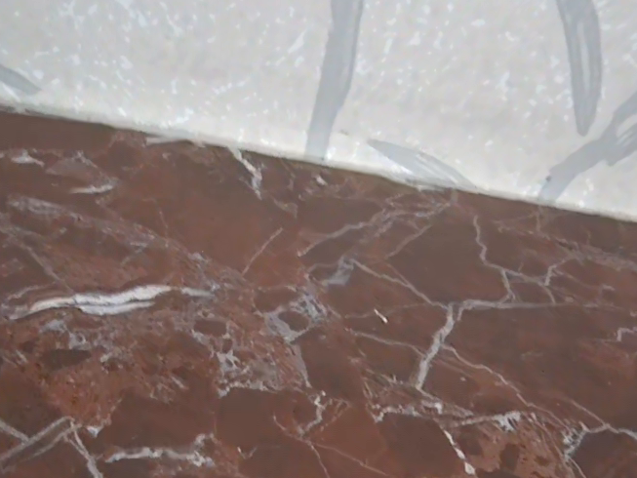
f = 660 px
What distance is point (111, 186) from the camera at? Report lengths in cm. 47.9
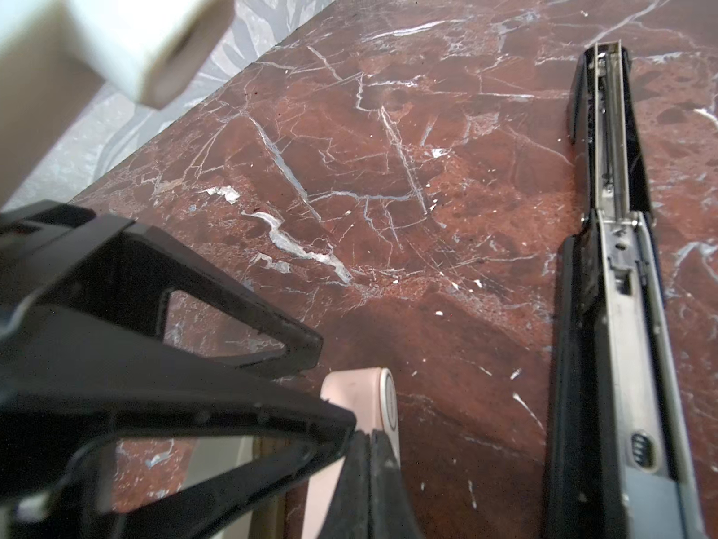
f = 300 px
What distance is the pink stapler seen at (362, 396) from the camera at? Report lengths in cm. 11.5
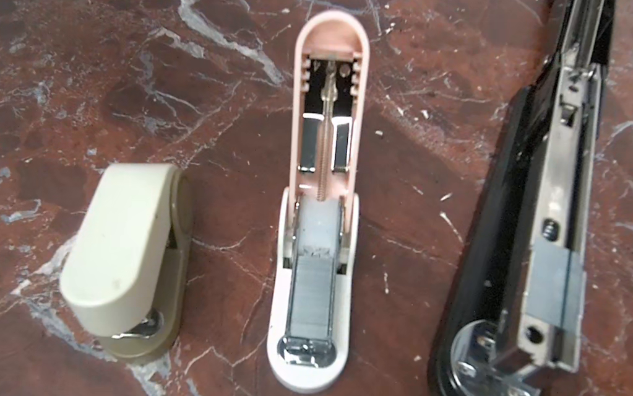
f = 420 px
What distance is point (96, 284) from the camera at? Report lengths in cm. 11.1
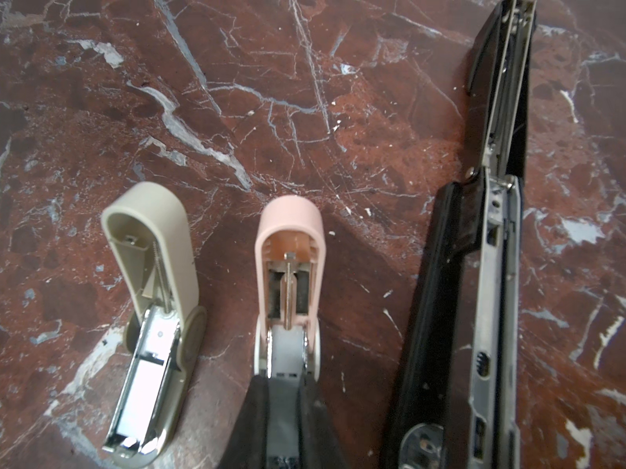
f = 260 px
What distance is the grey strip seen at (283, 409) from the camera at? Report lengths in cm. 8.4
